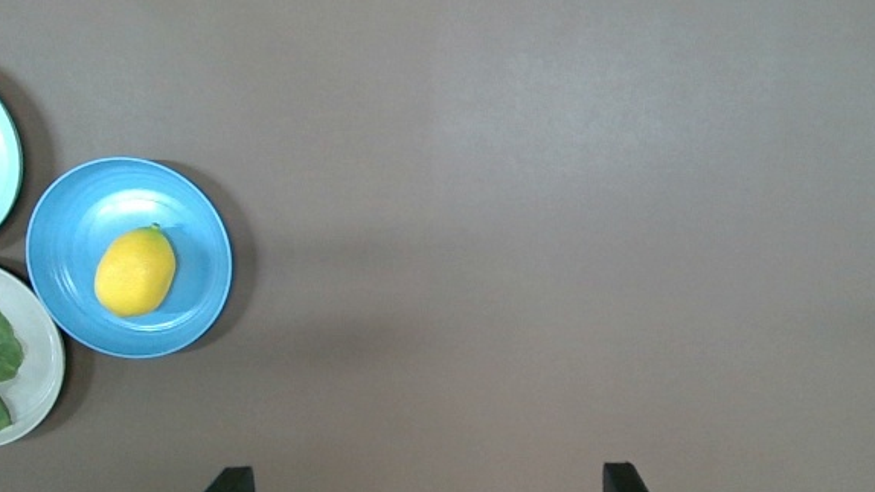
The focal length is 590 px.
If a grasp were aimed at the exact centre of this view, on which side of the gripper would the blue plate at x=112, y=195 be, right or left? -> left
Photographed from the same distance, which would take up fewer pixels in the image, the lemon or the blue plate at x=112, y=195? -> the lemon
Could the gripper sweep through the whole right half of the photo and hit the lemon? -> no
With the lemon in the right hand and the blue plate at x=112, y=195 in the left, each pinched across its width, which hand has the smaller gap between its fingers, left arm or right arm? -> right arm
